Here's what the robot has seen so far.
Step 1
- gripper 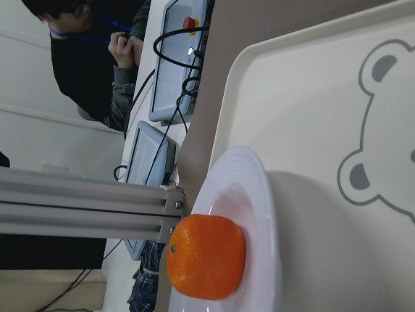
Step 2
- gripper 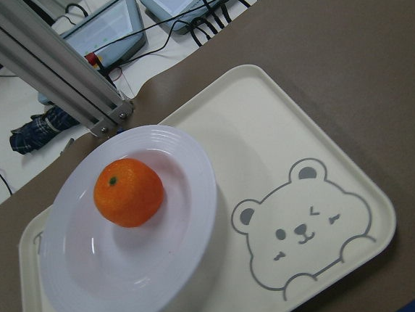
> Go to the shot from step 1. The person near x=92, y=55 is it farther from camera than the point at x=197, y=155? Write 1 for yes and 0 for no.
1
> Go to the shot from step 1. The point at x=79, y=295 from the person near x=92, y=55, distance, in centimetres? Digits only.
87.6
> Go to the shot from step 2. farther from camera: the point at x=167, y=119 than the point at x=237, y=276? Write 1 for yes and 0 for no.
1
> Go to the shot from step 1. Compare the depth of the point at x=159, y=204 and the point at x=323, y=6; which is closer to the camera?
point at x=323, y=6
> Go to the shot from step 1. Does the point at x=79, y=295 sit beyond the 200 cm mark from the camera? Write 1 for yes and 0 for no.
0
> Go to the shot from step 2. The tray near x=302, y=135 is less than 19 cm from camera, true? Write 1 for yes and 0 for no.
0
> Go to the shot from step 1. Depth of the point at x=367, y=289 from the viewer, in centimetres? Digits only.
19.2
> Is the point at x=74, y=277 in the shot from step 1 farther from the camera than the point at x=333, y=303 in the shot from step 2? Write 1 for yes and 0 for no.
1
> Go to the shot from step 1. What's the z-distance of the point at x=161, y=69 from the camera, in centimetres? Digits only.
83.3
